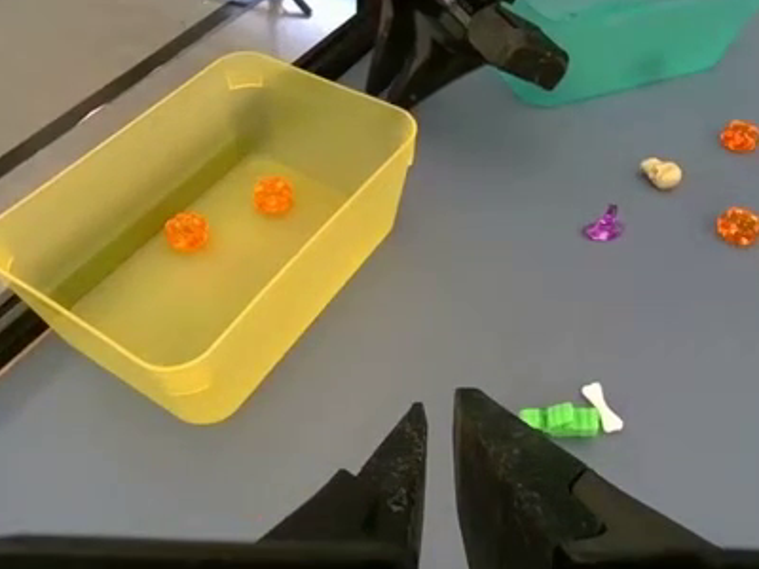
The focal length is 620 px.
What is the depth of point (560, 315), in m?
0.325
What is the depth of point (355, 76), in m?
0.450
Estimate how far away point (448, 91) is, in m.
0.438
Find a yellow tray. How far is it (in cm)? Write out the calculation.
Location: (185, 319)
Edge pixels: (122, 129), (326, 303)
Size in the image = √((326 − 122)² + (303 − 129)²) = 268 px
True size ≈ 13.5 cm
Distance from the camera = focal length × true size / size in the image = 620 × 13.5 / 268 = 31.2 cm
